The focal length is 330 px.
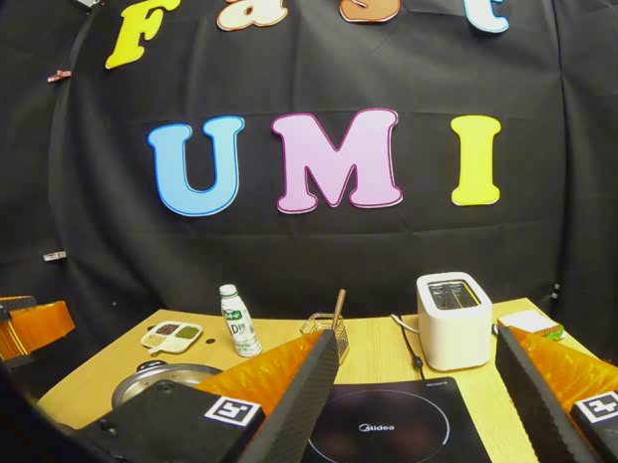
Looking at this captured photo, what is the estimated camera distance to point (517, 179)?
827 millimetres

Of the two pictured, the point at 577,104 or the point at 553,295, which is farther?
the point at 553,295

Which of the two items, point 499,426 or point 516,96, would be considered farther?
point 516,96

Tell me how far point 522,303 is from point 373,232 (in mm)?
482

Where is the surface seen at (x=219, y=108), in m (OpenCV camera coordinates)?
(-0.302, -0.408, 0.899)

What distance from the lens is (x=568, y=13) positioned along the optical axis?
0.604 meters

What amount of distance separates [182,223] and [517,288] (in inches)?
44.48

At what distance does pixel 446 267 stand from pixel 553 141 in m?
0.612

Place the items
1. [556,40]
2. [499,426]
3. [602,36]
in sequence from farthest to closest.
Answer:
1. [556,40]
2. [602,36]
3. [499,426]

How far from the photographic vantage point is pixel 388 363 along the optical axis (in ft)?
2.016

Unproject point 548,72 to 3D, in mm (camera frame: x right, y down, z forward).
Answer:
(794, -631, 738)

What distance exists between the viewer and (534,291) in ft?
2.927

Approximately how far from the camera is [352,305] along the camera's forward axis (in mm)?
973

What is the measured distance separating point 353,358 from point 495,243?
60.8cm

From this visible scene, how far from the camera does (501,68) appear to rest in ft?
2.513

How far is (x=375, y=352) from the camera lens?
2.185 ft

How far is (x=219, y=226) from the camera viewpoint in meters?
0.970

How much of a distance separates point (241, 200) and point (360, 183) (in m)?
0.359

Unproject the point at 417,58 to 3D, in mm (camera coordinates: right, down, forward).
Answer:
(298, -604, 802)

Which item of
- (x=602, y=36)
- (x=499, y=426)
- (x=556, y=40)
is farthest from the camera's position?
(x=556, y=40)

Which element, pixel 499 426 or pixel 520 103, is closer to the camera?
pixel 499 426

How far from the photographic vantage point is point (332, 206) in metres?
0.919

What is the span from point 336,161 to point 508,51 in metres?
0.738
